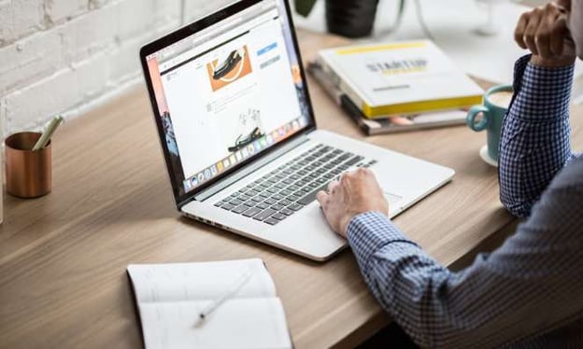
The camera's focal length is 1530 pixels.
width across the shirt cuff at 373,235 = 0.08 meters
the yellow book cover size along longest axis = 0.29 meters
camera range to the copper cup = 2.26 meters
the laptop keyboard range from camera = 2.32 meters
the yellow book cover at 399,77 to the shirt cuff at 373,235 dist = 0.58 meters
